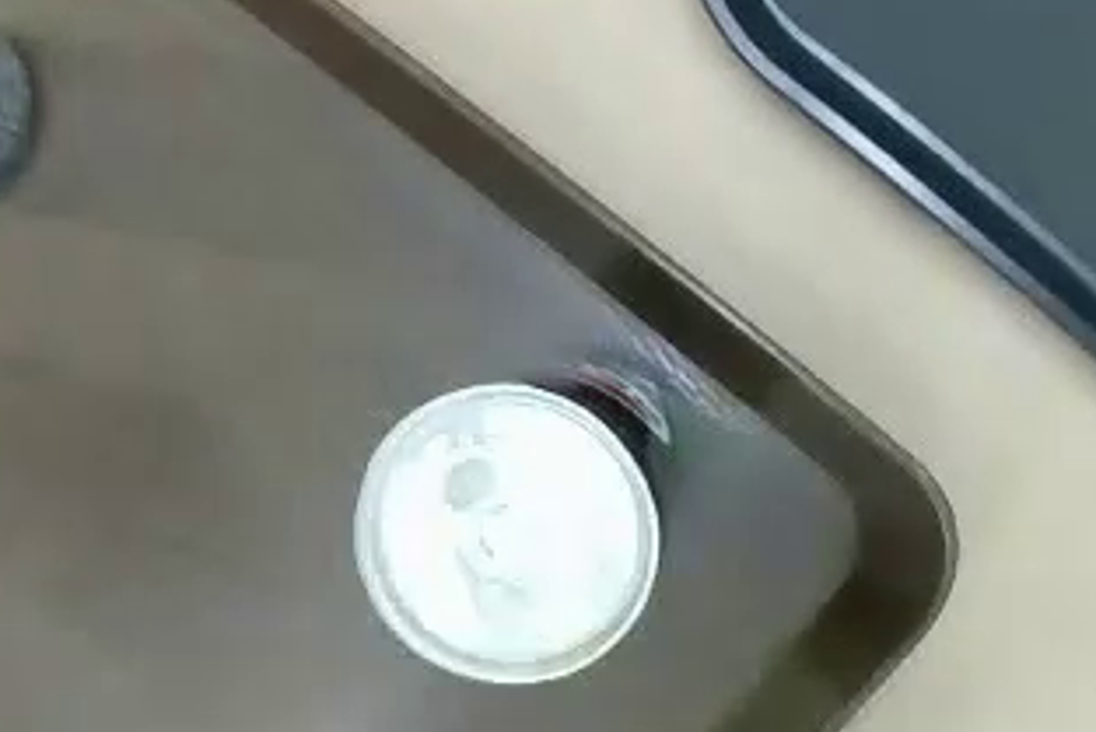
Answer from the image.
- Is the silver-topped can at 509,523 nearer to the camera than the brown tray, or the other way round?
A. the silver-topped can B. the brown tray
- A
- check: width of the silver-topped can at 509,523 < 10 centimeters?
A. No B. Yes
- B
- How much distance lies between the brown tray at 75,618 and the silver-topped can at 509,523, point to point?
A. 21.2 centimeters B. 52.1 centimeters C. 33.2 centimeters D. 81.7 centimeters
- A
